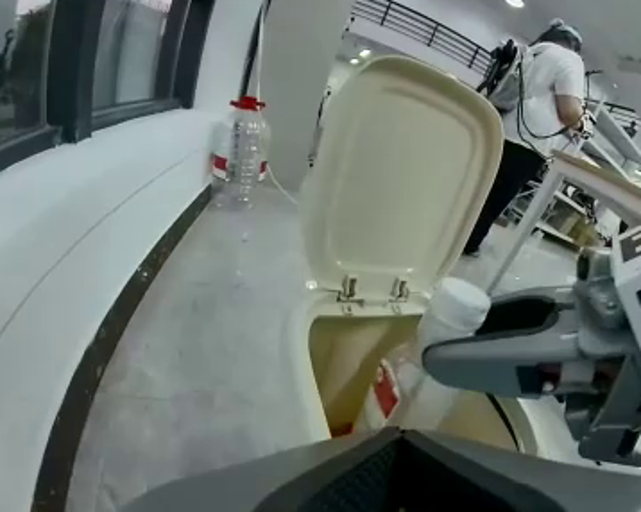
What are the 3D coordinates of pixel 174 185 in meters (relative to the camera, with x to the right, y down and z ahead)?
(-0.507, -0.248, 0.939)

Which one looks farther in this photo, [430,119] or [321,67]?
[321,67]

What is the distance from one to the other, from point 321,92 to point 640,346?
172.7 centimetres

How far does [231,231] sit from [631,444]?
1.268 meters

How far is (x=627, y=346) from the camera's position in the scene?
68 millimetres

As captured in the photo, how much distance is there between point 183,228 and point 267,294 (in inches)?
18.49

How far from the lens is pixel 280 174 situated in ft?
5.605

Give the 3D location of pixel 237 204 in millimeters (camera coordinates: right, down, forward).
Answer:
(-411, -252, 1379)

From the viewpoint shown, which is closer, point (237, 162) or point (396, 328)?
point (396, 328)

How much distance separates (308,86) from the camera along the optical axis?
4.796 feet

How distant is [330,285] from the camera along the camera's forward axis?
29.0 cm

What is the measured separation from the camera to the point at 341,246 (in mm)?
282

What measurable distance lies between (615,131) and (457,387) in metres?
4.585

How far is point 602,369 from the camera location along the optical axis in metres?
0.082

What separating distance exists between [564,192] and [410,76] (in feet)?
13.987

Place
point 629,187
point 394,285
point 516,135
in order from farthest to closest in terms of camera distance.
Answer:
point 516,135, point 629,187, point 394,285

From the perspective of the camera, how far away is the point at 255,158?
1270mm

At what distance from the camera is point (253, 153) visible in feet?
4.107

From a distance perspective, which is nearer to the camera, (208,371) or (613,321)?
(613,321)

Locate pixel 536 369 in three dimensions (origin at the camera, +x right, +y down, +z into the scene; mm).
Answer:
(113, 59, 105)

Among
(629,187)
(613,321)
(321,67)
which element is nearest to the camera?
(613,321)

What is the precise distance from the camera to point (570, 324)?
0.341 ft

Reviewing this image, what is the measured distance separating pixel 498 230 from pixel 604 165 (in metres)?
2.503
